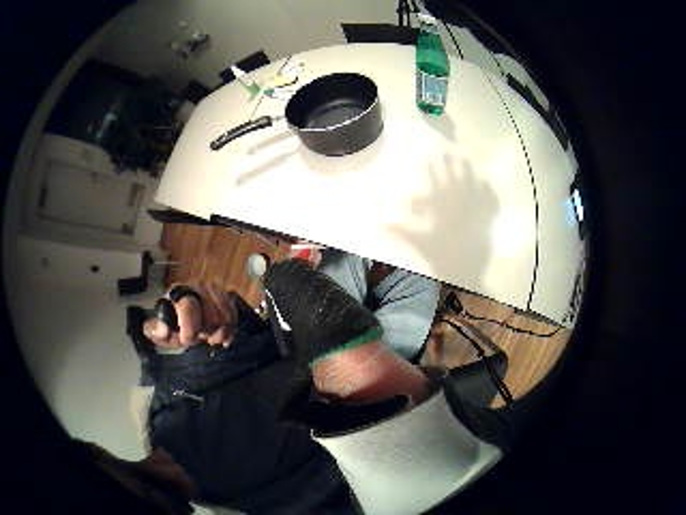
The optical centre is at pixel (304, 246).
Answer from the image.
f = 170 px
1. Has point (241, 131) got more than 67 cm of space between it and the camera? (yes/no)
No.
